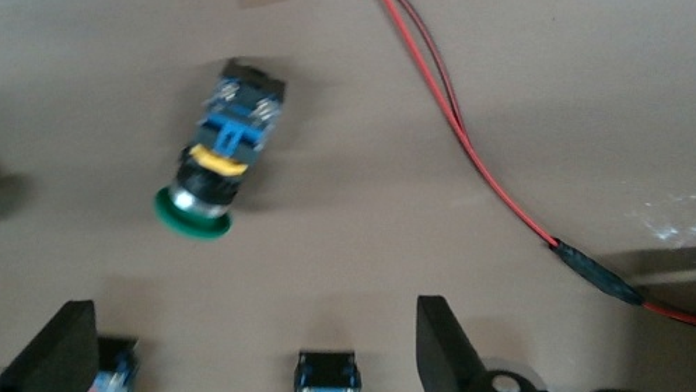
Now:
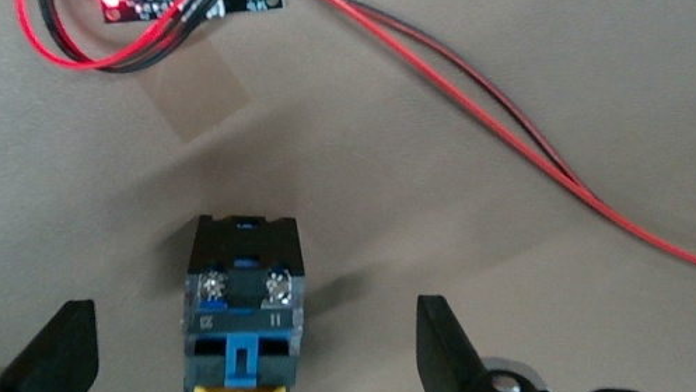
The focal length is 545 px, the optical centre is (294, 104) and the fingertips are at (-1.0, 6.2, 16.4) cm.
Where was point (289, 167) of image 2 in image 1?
[294, 50]
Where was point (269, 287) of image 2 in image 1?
[259, 105]
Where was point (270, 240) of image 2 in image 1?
[269, 84]
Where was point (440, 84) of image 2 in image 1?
[404, 35]
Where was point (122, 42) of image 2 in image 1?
out of view
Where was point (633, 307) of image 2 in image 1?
[468, 225]
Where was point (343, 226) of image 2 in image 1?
[312, 100]
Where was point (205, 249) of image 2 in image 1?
[230, 71]
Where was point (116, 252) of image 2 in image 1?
[173, 59]
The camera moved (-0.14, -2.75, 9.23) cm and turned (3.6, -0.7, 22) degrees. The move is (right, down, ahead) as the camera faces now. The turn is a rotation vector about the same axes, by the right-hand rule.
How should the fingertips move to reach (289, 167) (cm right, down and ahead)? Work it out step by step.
In image 1: (294, 50)
Lens distortion: small
Without the rotation = (294, 50) rotated by (-3.6, 0.7, -22) degrees = (287, 86)
Parallax in y = 86 - 167 = -81 px
Pixels from centre = 86 - 104 = -18 px
Depth = (focal length * move down - pixels from centre * move ahead) / parallax = (545 * (-2.75) - (-18) * 9.23) / (-81) = (-1498.75 - (-166.14)) / (-81) = -1332.61 / (-81) = 16.5 cm
Right of the camera = (x - centre x) * depth / focal length = (289 - 294) * 16.5 / 545 = -0.2 cm
Down from the camera = (y - centre y) * depth / focal length = (167 - 104) * 16.5 / 545 = 1.9 cm
From the fingertips = (right, down, depth) - fingertips = (-0.2, 1.9, 16.5) - (-1.0, 6.2, 16.4) = (0.8, -4.3, 0.1) cm
Would closing now pinch that exact spot? no
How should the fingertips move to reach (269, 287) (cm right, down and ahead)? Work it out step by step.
In image 1: (259, 105)
Lens distortion: small
Without the rotation = (259, 105) rotated by (-3.6, 0.7, -22) degrees = (275, 150)
Parallax in y = 150 - 287 = -137 px
Pixels from centre = 150 - 104 = 46 px
Depth = (focal length * move down - pixels from centre * move ahead) / parallax = (545 * (-2.75) - 46 * 9.23) / (-137) = (-1498.75 - 424.58) / (-137) = -1923.33 / (-137) = 14.0 cm
Right of the camera = (x - centre x) * depth / focal length = (269 - 294) * 14.0 / 545 = -0.6 cm
Down from the camera = (y - centre y) * depth / focal length = (287 - 104) * 14.0 / 545 = 4.7 cm
From the fingertips = (right, down, depth) - fingertips = (-0.6, 4.7, 14.0) - (-1.0, 6.2, 16.4) = (0.4, -1.5, -2.4) cm
Would closing now pinch that exact spot? maybe
